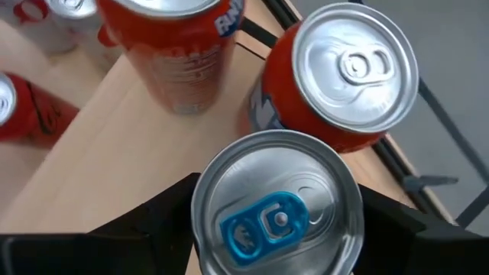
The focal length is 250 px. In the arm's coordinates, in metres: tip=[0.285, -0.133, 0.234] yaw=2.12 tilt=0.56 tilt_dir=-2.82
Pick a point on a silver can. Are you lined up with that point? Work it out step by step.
Silver can: pixel (277, 210)
Going straight down, the gripper lands at: (266, 180)
Gap right in the picture: about -0.004 m
Gap up in the picture: about -0.010 m
Picture right, in the arm's axes = (cos(yaw), sin(yaw)) = (cos(2.12), sin(2.12)) = (-0.522, 0.853)
Picture up, in the arm's axes = (-sin(yaw), cos(yaw)) = (-0.853, -0.522)
Move = gap right * picture right + gap up * picture up = -0.004 * (-0.522, 0.853) + (-0.010) * (-0.853, -0.522) = (0.011, 0.002) m
Goal = tip + move = (0.285, -0.133) + (0.011, 0.002) = (0.296, -0.131) m
Length of the move = sqrt(0.011^2 + 0.002^2) = 0.011 m
Lined up (within 0.02 m)? 0.011 < 0.02, so yes
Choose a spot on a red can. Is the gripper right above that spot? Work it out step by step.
Red can: pixel (38, 115)
Going straight down, the gripper lands at: (266, 180)
Gap right in the picture: about -0.184 m
Gap up in the picture: about 0.060 m
Picture right, in the arm's axes = (cos(yaw), sin(yaw)) = (cos(2.12), sin(2.12)) = (-0.522, 0.853)
Picture up, in the arm's axes = (-sin(yaw), cos(yaw)) = (-0.853, -0.522)
Move = gap right * picture right + gap up * picture up = -0.184 * (-0.522, 0.853) + 0.060 * (-0.853, -0.522) = (0.045, -0.188) m
Goal = tip + move = (0.285, -0.133) + (0.045, -0.188) = (0.330, -0.321) m
Length of the move = sqrt(0.045^2 + (-0.188)^2) = 0.193 m
Lined up (within 0.02 m)? 0.193 >= 0.02, so no
